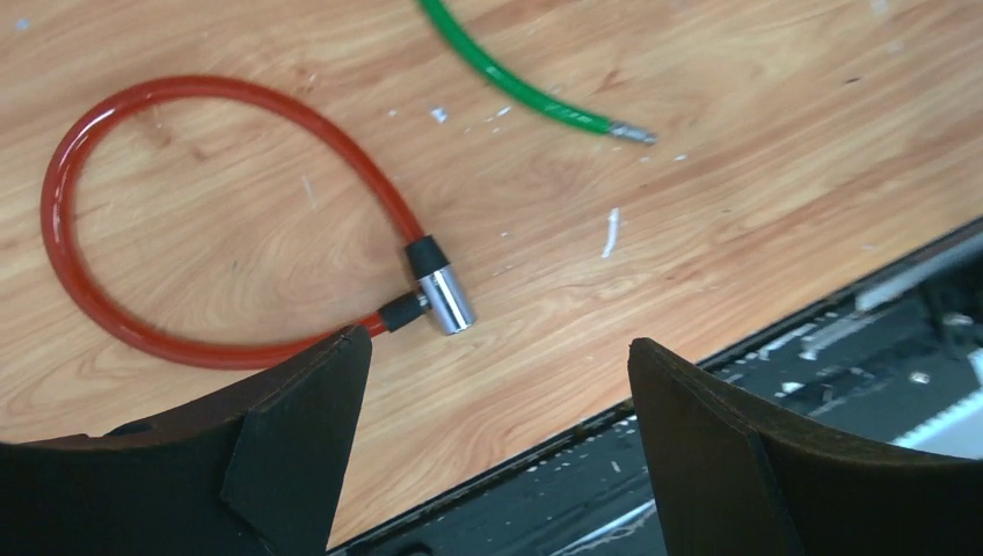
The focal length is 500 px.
Which direction, right or left, would the metal end pin at (623, 130) need to go to end up on the other side of the small metal cylinder at (449, 304) as seen by the camera? -> left
Of the small metal cylinder at (449, 304) and the metal end pin at (623, 130), how many sit further left in the photo than the metal end pin at (623, 130): none or one? -> one
